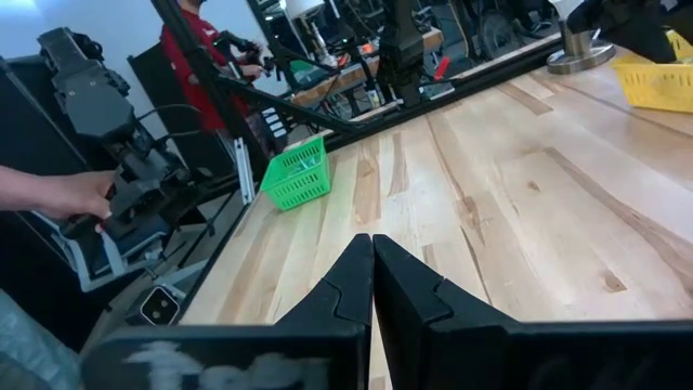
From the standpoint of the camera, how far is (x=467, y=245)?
1.119 ft

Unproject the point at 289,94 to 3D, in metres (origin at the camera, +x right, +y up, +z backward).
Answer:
(-0.294, 0.522, -1.867)

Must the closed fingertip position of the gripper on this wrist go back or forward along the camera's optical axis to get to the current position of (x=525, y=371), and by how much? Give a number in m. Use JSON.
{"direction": "back", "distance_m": 0.075}

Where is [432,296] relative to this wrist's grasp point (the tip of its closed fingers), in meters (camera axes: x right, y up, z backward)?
(0.006, -0.001, 0.042)

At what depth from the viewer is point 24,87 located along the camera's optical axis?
235.5 centimetres

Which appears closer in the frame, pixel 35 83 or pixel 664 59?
pixel 664 59

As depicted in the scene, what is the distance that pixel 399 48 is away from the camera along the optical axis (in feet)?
2.075

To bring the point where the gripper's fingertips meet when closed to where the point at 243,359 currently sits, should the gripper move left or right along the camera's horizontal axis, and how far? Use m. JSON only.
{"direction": "left", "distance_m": 0.020}

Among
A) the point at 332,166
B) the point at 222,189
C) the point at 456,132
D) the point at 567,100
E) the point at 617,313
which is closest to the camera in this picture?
the point at 617,313

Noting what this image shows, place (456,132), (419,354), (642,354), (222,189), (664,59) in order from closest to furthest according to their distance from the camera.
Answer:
(642,354) → (419,354) → (664,59) → (456,132) → (222,189)

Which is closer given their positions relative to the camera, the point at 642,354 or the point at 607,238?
the point at 642,354

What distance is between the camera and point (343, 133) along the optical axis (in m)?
0.752

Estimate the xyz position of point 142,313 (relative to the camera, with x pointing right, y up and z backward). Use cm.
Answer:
(-23.5, -14.0, -40.5)

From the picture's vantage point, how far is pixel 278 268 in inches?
17.80

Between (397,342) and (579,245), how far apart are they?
274 millimetres

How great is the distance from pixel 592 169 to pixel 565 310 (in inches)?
7.01

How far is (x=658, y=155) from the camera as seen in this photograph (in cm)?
33.0

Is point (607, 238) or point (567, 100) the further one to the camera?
point (567, 100)

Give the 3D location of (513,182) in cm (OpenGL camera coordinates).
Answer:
(18.9, 1.2, -39.1)

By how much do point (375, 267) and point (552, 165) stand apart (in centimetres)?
37.6

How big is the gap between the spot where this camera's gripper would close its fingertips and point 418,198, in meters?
0.351

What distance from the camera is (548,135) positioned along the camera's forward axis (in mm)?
439

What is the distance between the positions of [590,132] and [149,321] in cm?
55.9

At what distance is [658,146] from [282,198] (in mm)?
478

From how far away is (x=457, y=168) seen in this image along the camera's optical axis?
1.544ft

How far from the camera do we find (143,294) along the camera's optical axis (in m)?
0.434

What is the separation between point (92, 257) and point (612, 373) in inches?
91.88
